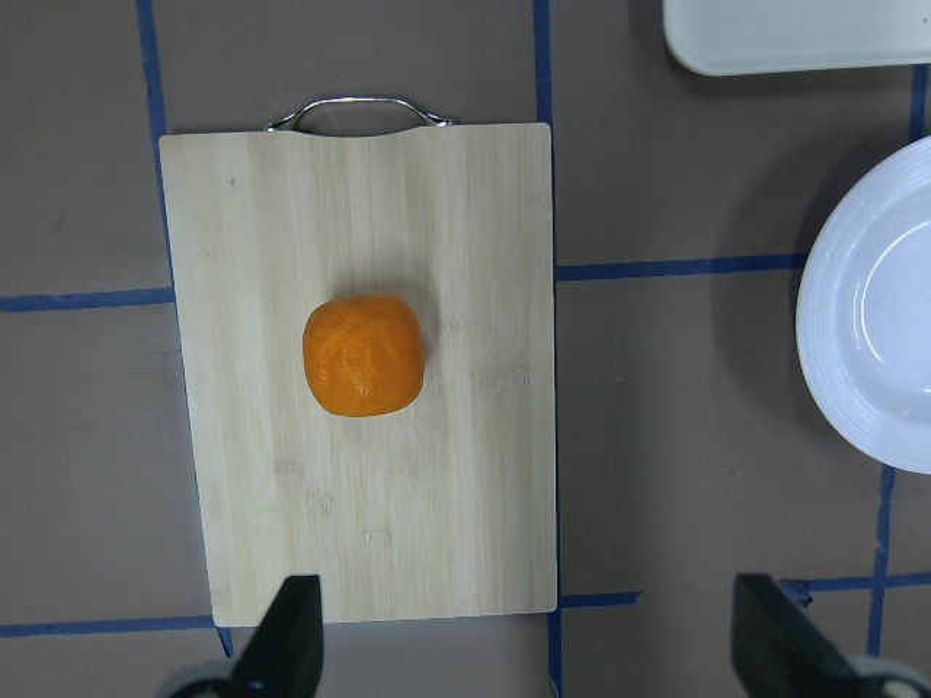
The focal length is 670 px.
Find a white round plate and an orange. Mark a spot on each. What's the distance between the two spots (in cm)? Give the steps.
White round plate: at (864, 297), depth ≈ 44.0 cm
Orange: at (364, 348), depth ≈ 36.9 cm
Offset across the image ≈ 31.7 cm
Depth offset = 44.0 − 36.9 = 7.1 cm
Straight-line distance = √(offset across the image² + depth offset²) = √(31.7² + 7.1²) = 32.5 cm
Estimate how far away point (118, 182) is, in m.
0.428
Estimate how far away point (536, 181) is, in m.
0.424
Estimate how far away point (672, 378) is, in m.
0.462
